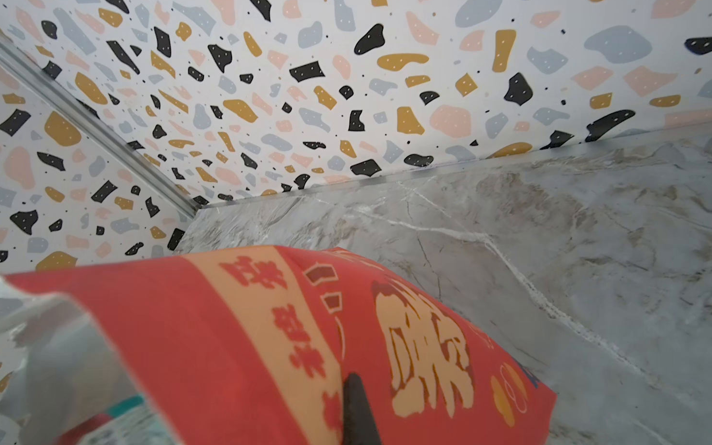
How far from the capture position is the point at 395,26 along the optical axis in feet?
1.287

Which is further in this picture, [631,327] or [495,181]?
[495,181]

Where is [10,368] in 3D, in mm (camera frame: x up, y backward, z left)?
(-243, -564, 618)

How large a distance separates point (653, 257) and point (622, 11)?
0.754 feet

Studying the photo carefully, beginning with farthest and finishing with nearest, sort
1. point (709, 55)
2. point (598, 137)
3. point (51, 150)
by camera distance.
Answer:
point (51, 150) > point (598, 137) > point (709, 55)

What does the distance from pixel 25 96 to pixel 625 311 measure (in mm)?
969

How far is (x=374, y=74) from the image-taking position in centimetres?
44.9

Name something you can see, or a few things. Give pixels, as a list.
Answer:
- paper bag (236, 346)

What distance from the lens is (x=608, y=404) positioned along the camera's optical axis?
0.279 metres

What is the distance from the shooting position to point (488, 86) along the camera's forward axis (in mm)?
422

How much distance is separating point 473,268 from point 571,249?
0.329ft

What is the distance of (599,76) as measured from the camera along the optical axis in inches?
14.94

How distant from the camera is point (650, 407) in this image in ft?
0.876

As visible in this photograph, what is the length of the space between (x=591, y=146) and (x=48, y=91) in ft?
3.074

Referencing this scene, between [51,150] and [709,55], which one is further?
[51,150]

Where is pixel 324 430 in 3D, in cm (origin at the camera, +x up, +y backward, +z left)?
(-4.0, -6.9, 0.7)

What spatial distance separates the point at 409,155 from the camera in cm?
54.7

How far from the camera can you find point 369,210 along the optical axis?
0.532 meters
